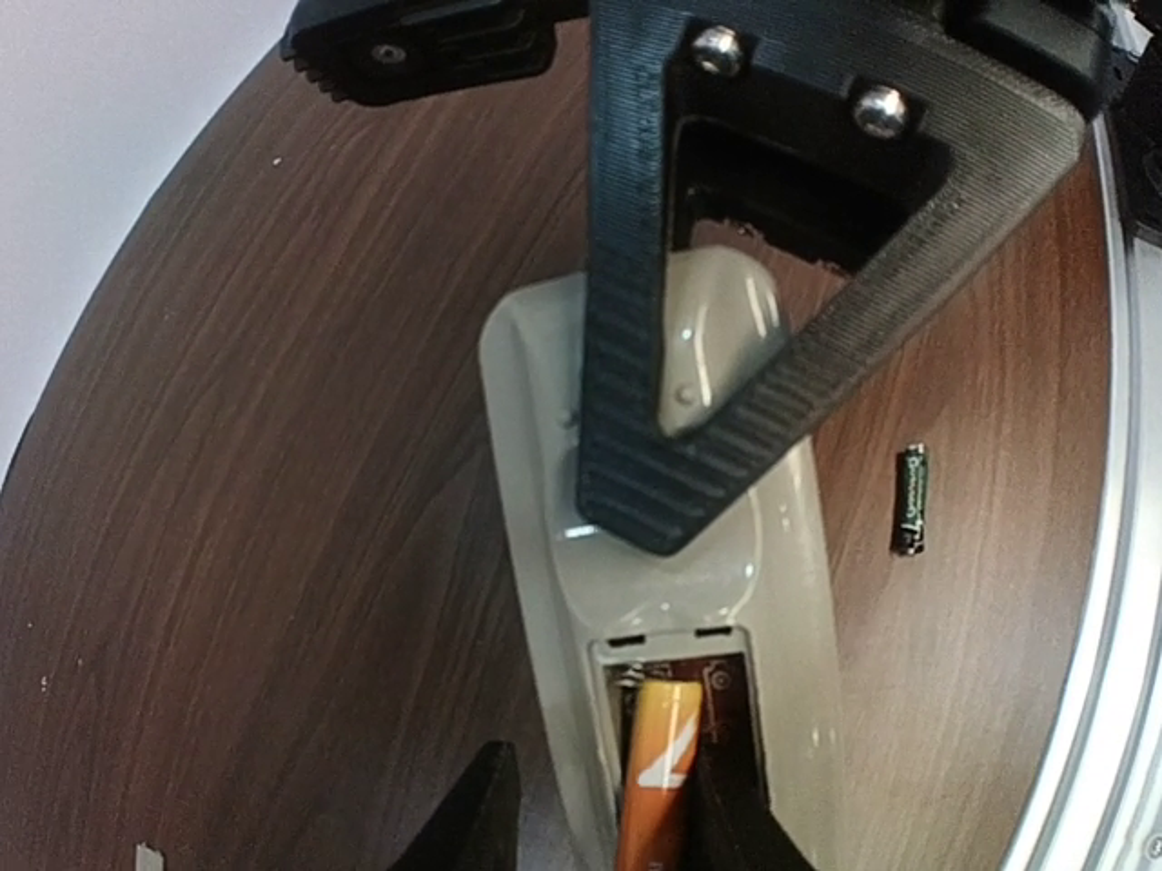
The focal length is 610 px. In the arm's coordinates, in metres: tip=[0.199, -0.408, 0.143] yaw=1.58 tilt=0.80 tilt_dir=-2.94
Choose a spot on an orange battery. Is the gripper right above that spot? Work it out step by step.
Orange battery: at (667, 717)
Where the gripper would land: (603, 769)
Error right in the picture ≈ 0.012 m
Error up in the picture ≈ 0.010 m
Picture right, in the arm's axes = (cos(yaw), sin(yaw)) = (cos(1.58), sin(1.58)) = (-0.009, 1.000)
Picture up, in the arm's axes = (-sin(yaw), cos(yaw)) = (-1.000, -0.009)
Move = error right · picture right + error up · picture up = 0.012 · (-0.009, 1.000) + 0.010 · (-1.000, -0.009) = (-0.010, 0.012) m
Target = tip + move = (0.199, -0.408) + (-0.010, 0.012) = (0.189, -0.396) m
Length of the move = √((-0.010)² + 0.012²) = 0.016 m
Lined up (within 0.02 m)? 0.016 < 0.02, so yes
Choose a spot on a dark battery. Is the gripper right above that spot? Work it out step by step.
Dark battery: at (914, 458)
Where the gripper would land: (603, 769)
Error right in the picture ≈ 0.100 m
Error up in the picture ≈ 0.092 m
Picture right, in the arm's axes = (cos(yaw), sin(yaw)) = (cos(1.58), sin(1.58)) = (-0.009, 1.000)
Picture up, in the arm's axes = (-sin(yaw), cos(yaw)) = (-1.000, -0.009)
Move = error right · picture right + error up · picture up = 0.100 · (-0.009, 1.000) + 0.092 · (-1.000, -0.009) = (-0.093, 0.099) m
Target = tip + move = (0.199, -0.408) + (-0.093, 0.099) = (0.106, -0.309) m
Length of the move = √((-0.093)² + 0.099²) = 0.136 m
Lined up (within 0.02 m)? 0.136 ≥ 0.02, so no
